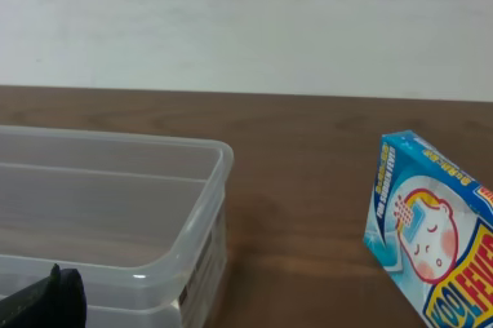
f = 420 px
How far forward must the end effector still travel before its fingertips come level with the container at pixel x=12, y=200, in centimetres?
That'd be 22.5 cm.
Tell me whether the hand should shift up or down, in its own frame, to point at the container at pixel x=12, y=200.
It's down.
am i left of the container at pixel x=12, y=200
No
